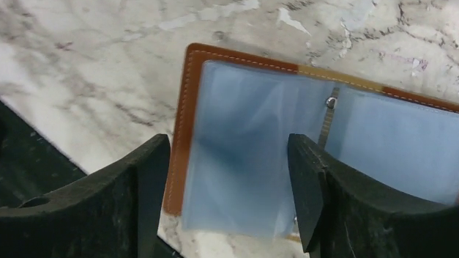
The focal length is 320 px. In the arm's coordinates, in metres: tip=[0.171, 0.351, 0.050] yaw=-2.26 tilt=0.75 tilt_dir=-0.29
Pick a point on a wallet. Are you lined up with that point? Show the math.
Wallet: at (421, 142)
Spot straight below the gripper: (243, 128)
Error right in the image ≈ 0.085 m
Error up in the image ≈ 0.000 m
Image right, in the arm's axes = (cos(yaw), sin(yaw)) = (cos(-2.26), sin(-2.26)) = (-0.636, -0.772)
Image up, in the arm's axes = (-sin(yaw), cos(yaw)) = (0.772, -0.636)
Move = error right × image right + error up × image up = 0.085 × (-0.636, -0.772) + 0.000 × (0.772, -0.636) = (-0.054, -0.066) m
Target = tip + move = (0.171, 0.351) + (-0.054, -0.066) = (0.117, 0.285) m
Distance to move = √((-0.054)² + (-0.066)²) = 0.085 m
Lined up (within 0.02 m)? 0.085 ≥ 0.02, so no
